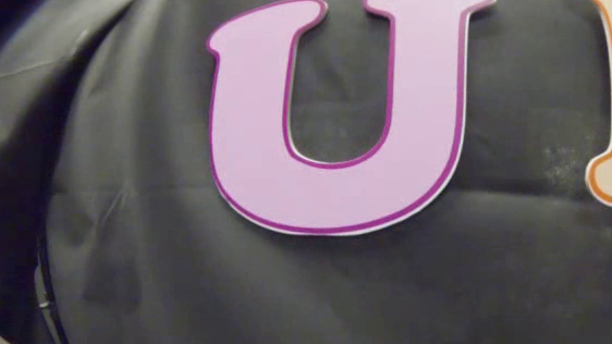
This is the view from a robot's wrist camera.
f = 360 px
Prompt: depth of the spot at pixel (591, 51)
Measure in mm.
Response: About 237 mm

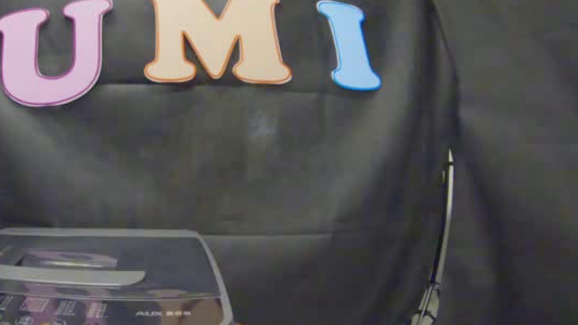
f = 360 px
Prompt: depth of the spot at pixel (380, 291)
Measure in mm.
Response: About 919 mm

